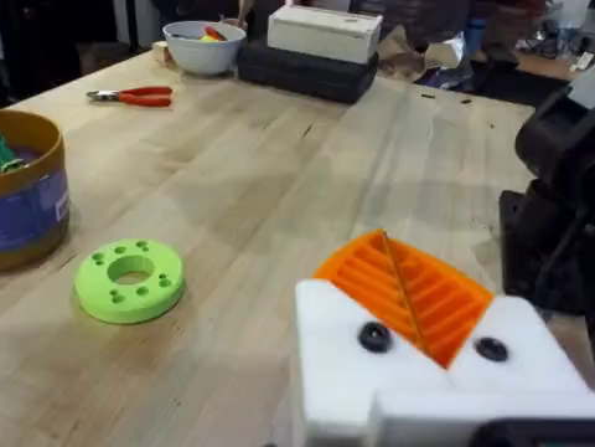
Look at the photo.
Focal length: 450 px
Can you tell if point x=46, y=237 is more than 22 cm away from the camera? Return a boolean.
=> True
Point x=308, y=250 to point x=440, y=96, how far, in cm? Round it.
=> Roughly 58 cm.
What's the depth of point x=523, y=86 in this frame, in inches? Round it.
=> Roughly 67 in.
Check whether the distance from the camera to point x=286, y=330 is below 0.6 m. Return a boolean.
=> True
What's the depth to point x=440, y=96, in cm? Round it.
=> Roughly 89 cm.
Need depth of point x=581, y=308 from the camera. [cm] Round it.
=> Roughly 42 cm.
